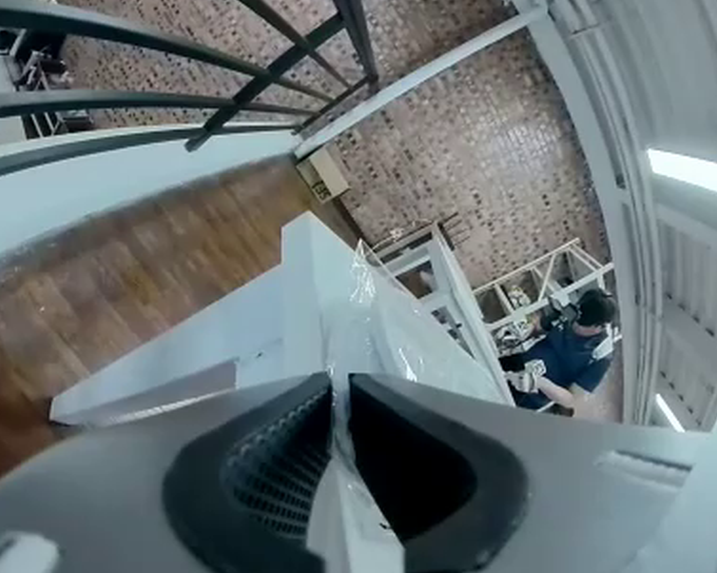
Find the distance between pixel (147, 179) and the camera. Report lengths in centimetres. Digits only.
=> 82.5
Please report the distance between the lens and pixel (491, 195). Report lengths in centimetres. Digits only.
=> 250.3
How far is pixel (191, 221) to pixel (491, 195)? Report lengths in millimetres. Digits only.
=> 2512
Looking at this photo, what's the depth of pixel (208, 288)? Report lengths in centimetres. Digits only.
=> 96.1
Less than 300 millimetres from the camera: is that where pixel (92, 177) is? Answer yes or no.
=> no
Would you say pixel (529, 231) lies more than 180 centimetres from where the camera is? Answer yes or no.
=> yes
